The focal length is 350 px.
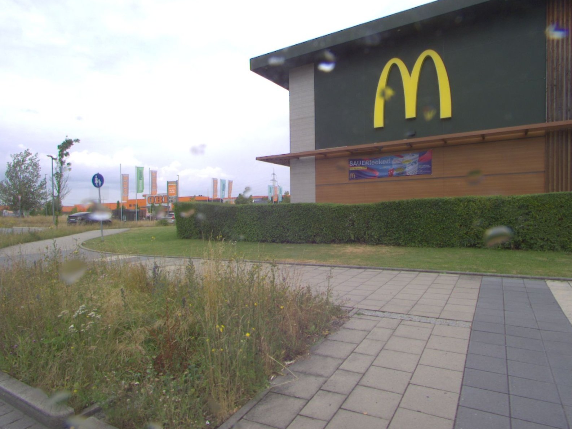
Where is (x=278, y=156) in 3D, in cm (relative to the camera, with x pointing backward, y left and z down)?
(-1903, 42, -300)

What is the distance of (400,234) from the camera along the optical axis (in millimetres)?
10670

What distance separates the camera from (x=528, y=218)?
896 centimetres

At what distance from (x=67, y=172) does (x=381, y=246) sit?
21292 millimetres

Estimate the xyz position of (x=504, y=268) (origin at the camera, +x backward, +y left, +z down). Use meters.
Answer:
(-6.90, -4.26, 1.00)

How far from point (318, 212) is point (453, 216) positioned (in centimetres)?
419

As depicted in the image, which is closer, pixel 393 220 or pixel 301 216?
pixel 393 220

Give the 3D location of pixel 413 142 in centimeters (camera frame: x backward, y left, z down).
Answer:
(-1533, -549, -298)

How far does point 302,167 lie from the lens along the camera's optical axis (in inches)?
764

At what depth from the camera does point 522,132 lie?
45.4 feet

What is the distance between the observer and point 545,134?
13.7m

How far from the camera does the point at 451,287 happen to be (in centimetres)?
559

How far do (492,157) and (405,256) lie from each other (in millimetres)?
8687

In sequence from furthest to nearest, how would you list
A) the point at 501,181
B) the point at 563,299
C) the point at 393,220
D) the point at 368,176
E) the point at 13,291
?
the point at 368,176 > the point at 501,181 > the point at 393,220 > the point at 13,291 > the point at 563,299

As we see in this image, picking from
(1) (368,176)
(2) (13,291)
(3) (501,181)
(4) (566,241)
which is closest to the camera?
(2) (13,291)

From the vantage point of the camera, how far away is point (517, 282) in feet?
19.0

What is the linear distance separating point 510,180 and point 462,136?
254 cm

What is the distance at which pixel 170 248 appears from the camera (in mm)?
12644

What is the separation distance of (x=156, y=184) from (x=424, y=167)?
187ft

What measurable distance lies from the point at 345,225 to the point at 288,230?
2236mm

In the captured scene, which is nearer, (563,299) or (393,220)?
(563,299)

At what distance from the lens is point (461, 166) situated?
1526 cm
